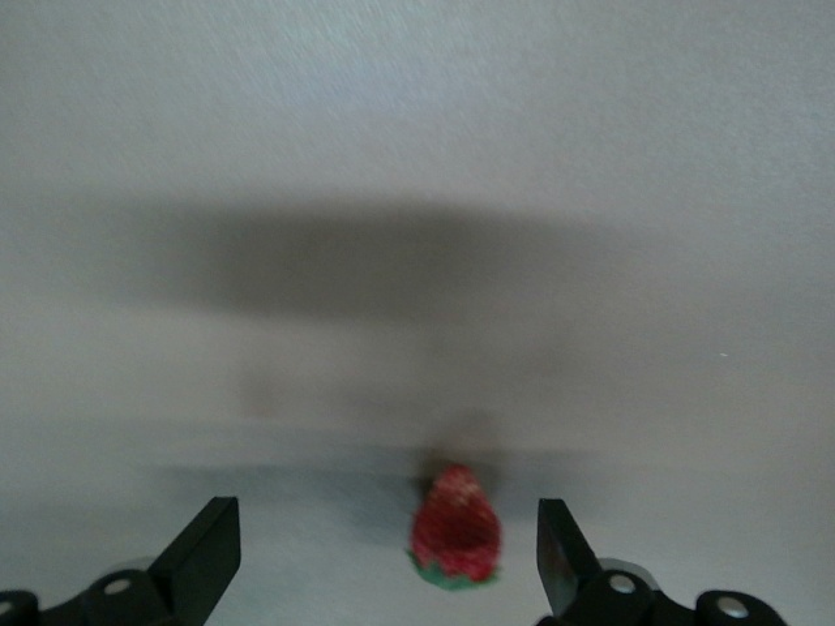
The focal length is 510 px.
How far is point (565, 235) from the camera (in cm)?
14.7
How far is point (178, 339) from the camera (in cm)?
14.5
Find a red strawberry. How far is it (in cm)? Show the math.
Pixel: (457, 528)
Endpoints: (449, 576), (469, 467)
Size in pixels = sqrt((469 - 449)^2 + (576 - 467)^2) = 111 px
Real size: about 3.3 cm
Distance from the camera = focal length * real size / size in pixels = 510 * 3.3 / 111 = 15.2 cm
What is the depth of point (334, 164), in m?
0.134
